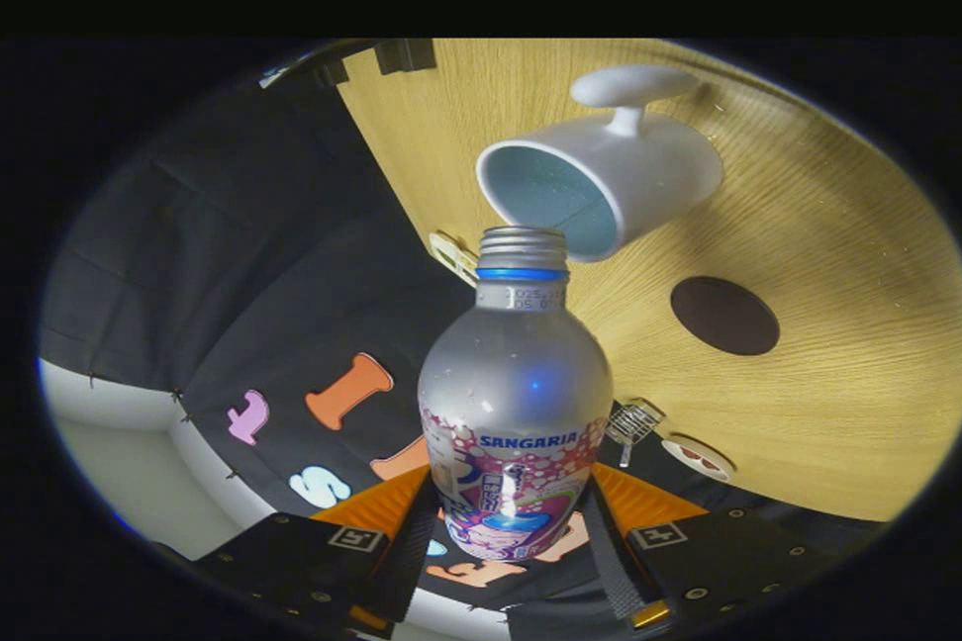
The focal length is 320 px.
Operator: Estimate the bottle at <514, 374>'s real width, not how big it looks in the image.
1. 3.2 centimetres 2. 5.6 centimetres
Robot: 2. 5.6 centimetres
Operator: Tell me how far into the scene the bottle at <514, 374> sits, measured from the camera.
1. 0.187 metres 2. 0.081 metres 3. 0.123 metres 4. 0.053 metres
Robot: 2. 0.081 metres
